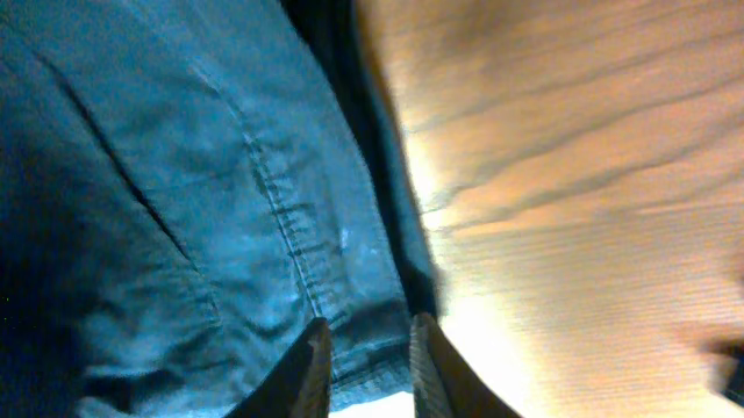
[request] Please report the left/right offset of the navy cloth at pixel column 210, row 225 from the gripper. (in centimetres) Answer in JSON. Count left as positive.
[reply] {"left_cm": 7.3}
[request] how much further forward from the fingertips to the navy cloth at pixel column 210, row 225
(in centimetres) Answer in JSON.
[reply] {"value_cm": 8.2}
